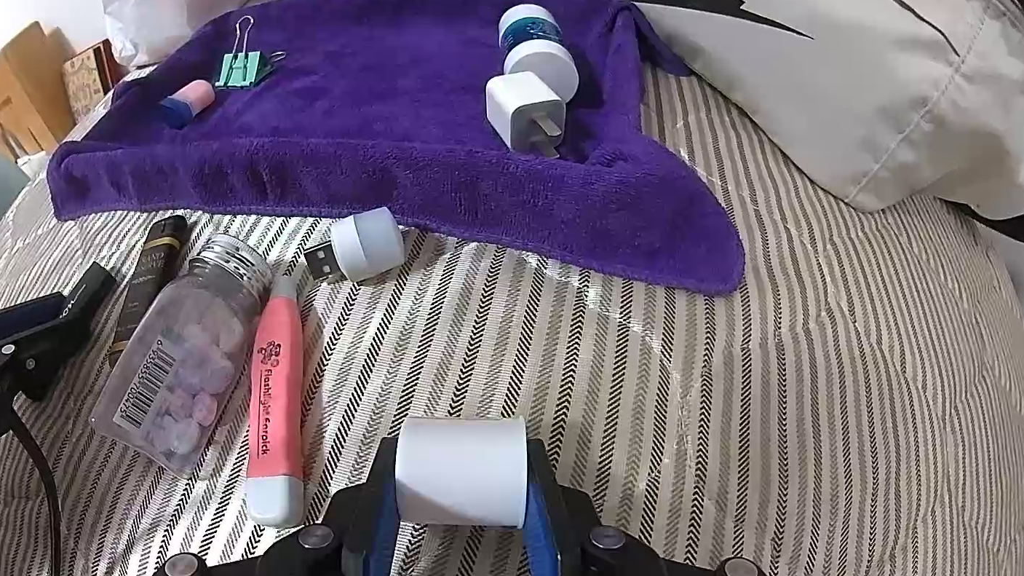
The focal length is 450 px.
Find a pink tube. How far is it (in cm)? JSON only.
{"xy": [272, 488], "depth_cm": 11.4}
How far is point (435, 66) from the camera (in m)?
0.231
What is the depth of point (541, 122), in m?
0.165
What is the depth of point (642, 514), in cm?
11.4
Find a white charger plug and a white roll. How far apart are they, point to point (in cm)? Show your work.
White charger plug: at (527, 113), depth ~ 16.6 cm
White roll: at (458, 468), depth ~ 10.1 cm
Gap across the image ~ 12.5 cm
Depth gap = 16.6 - 10.1 = 6.5 cm
Distance = sqrt(gap across the image**2 + depth gap**2) = sqrt(12.5**2 + 6.5**2) = 14.1 cm
